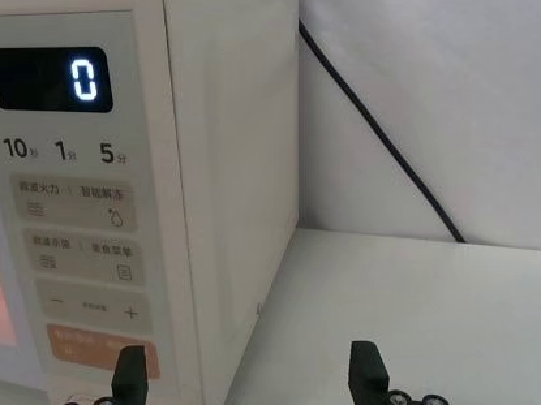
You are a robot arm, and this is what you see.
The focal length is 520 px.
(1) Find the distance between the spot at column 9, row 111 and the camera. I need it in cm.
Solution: 19 cm
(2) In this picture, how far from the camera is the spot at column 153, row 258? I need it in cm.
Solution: 21 cm
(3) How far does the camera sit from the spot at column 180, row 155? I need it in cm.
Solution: 21 cm
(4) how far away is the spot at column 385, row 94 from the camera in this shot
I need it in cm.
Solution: 46 cm
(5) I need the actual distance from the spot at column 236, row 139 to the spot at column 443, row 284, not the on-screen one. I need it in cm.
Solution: 25 cm
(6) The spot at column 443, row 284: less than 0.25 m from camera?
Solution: no
